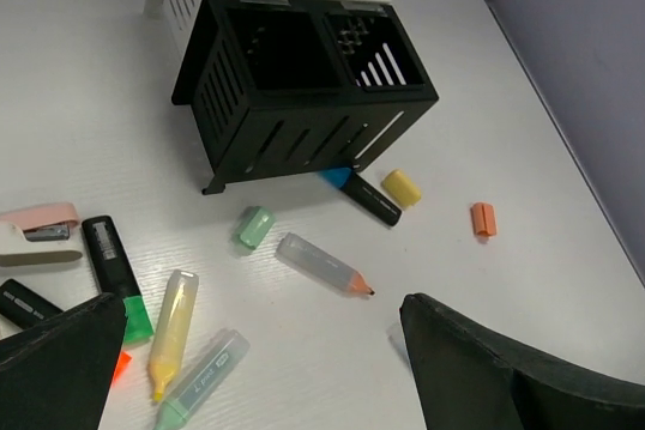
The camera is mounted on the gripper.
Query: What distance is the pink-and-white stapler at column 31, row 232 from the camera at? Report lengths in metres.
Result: Roughly 0.337 metres.
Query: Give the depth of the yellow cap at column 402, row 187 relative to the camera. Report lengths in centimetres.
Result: Roughly 51.3 centimetres from the viewpoint.
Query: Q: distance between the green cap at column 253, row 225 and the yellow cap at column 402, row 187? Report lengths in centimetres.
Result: That's roughly 18.8 centimetres.
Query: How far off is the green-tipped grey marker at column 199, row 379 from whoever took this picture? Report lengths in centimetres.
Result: Depth: 35.7 centimetres.
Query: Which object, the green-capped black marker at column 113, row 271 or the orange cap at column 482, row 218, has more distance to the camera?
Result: Farther: the orange cap
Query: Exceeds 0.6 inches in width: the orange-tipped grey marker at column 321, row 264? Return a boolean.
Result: true
